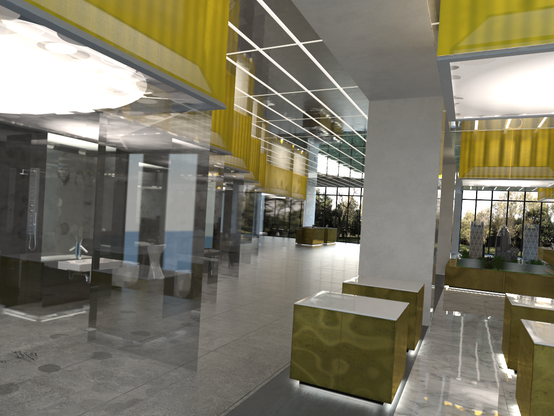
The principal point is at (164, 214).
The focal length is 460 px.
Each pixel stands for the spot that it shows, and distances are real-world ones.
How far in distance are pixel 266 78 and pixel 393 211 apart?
15.0 feet

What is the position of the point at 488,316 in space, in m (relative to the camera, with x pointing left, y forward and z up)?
(-8.67, 12.39, -2.72)

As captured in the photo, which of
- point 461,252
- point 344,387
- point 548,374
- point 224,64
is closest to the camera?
point 548,374

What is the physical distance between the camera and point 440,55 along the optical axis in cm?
499

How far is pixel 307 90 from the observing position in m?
13.1

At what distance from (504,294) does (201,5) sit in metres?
16.9

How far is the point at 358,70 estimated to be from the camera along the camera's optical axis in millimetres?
9291

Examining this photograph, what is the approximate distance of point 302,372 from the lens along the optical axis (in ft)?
20.8

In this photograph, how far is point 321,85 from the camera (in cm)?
1232

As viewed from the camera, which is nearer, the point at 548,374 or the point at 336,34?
the point at 548,374

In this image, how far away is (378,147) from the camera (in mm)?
11435

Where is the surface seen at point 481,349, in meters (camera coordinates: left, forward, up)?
(-6.16, 8.99, -2.61)

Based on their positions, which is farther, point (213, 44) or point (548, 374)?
point (213, 44)

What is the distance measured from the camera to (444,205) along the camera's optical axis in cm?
2244

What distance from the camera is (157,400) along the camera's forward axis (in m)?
5.65

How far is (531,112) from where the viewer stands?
7.02m

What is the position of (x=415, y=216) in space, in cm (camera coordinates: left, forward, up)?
(-595, 1097, -3)

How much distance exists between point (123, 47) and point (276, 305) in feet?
29.8

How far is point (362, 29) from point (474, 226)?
1567cm

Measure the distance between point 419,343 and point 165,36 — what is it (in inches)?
306

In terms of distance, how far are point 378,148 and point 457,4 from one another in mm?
6899

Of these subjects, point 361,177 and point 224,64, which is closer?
point 224,64

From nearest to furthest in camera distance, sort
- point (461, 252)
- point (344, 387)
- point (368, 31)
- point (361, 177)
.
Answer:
point (344, 387)
point (368, 31)
point (461, 252)
point (361, 177)
